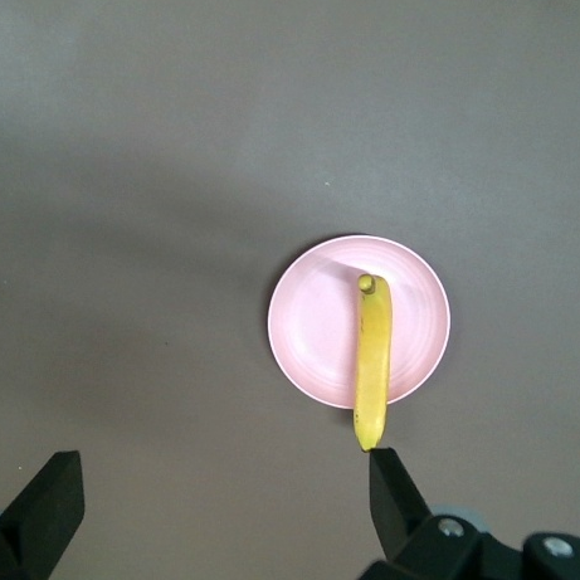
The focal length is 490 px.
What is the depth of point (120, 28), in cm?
51.5
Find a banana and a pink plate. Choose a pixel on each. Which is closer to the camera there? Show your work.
Banana: pixel (374, 290), depth ~ 47.2 cm
Pink plate: pixel (312, 308), depth ~ 54.4 cm
Comparison: 47.2 < 54.4
Closer to the camera: banana
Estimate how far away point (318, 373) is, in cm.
55.6
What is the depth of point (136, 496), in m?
0.617
